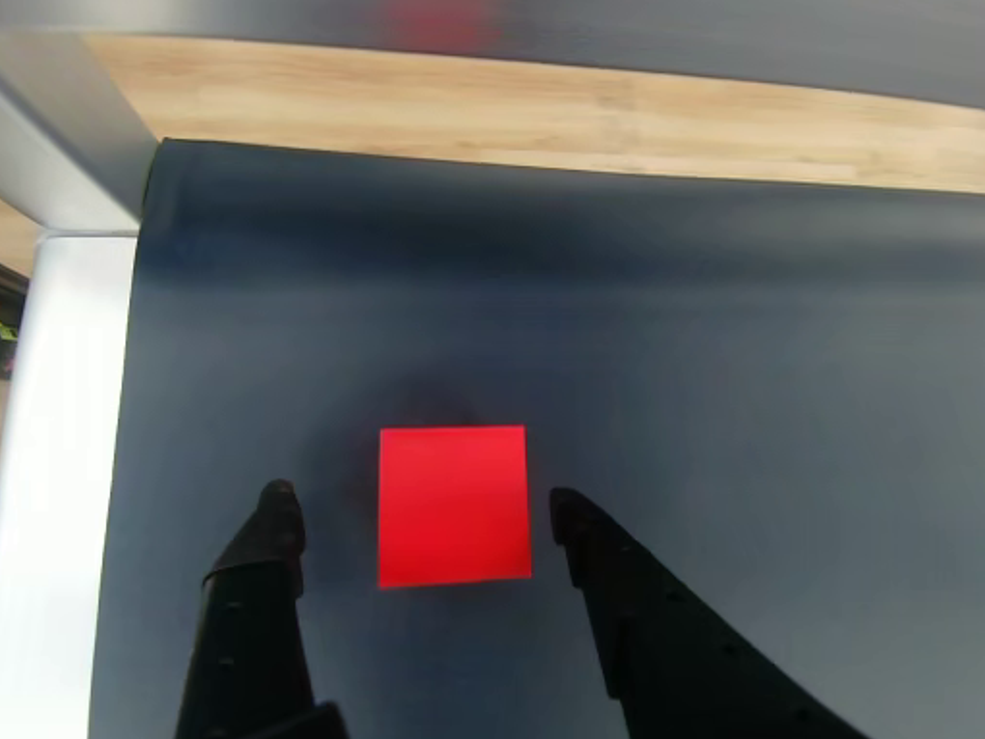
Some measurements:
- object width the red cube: 30 millimeters
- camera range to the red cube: 94 millimeters
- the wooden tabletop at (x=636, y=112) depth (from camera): 1098 millimeters
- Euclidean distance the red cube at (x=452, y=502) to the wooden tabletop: 1229 millimeters
